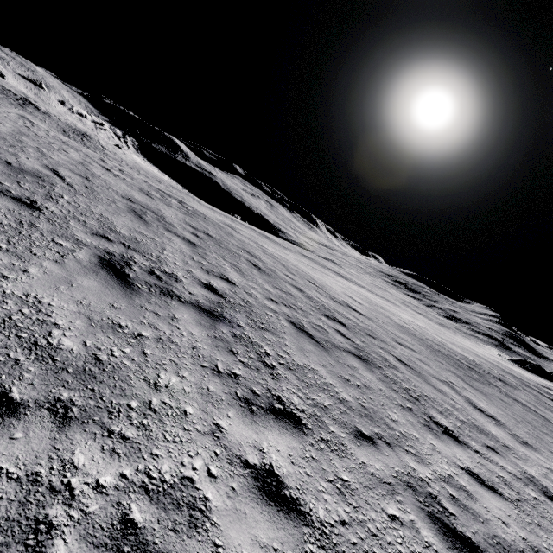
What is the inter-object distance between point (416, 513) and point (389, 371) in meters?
4.30

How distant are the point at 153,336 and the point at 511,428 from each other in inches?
407

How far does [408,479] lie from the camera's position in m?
3.61

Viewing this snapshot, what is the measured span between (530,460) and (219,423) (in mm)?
7927

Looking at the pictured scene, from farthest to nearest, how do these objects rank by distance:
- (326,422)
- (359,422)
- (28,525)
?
(359,422) > (326,422) > (28,525)

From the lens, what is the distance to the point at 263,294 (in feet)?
24.9

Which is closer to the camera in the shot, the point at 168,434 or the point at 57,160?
the point at 168,434

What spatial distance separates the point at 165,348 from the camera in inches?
138

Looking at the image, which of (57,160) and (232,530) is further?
(57,160)

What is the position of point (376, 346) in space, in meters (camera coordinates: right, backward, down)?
(3.11, -8.61, 2.19)

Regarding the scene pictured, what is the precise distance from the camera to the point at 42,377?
237 cm

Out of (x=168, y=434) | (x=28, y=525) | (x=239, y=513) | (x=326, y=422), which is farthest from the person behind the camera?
(x=326, y=422)

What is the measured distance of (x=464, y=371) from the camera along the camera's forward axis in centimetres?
1245

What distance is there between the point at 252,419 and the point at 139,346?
159 cm

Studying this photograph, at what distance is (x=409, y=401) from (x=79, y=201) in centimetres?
887

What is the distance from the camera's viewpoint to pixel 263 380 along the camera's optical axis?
157 inches

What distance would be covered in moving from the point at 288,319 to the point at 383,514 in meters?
4.25

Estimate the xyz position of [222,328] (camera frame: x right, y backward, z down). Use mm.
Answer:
(-921, -4715, 891)

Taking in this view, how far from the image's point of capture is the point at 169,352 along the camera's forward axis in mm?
3477

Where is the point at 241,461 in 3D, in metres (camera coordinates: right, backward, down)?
(-0.33, -2.61, 1.75)

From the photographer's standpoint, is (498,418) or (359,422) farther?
(498,418)

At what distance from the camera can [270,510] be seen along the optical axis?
232 cm

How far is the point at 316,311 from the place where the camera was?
28.9 feet
